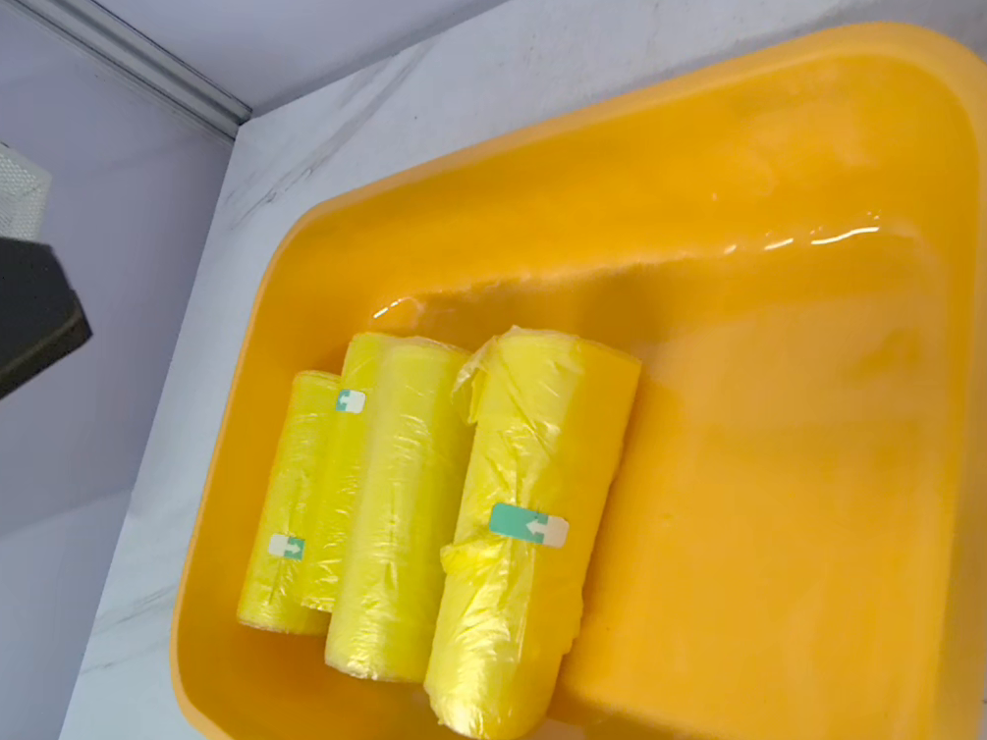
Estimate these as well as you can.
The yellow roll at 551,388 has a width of five centimetres.
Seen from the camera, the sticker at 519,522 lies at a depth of twenty-four centimetres.
